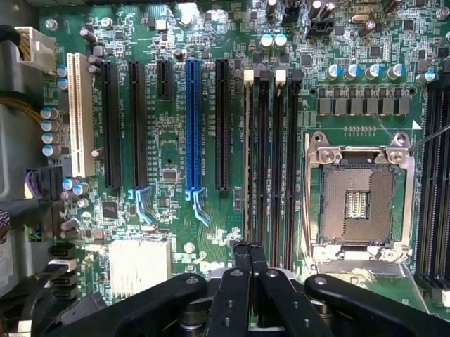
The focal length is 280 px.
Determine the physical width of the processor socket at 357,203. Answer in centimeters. 7.8 cm
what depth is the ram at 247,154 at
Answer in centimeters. 19.6 cm
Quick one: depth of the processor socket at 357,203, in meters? 0.196 m
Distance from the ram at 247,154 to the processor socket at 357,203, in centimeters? 8.6 cm
